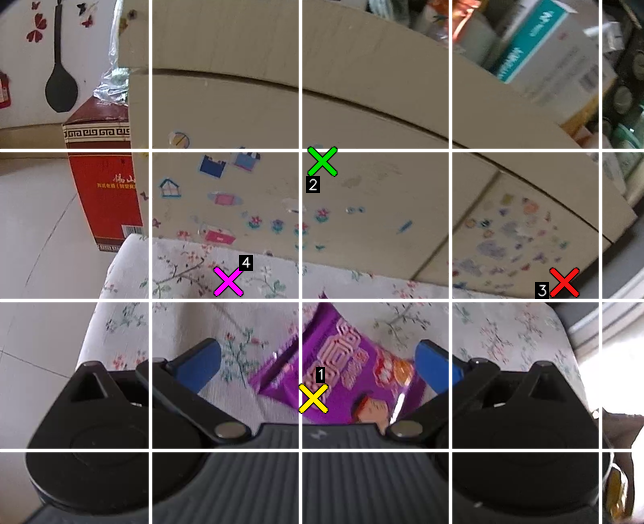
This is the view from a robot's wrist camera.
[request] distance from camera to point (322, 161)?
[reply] 19.1 cm.
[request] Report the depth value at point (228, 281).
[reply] 24.2 cm.
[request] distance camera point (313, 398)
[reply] 17.2 cm.
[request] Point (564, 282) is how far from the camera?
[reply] 32.6 cm.
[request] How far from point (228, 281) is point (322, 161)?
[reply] 12.3 cm.
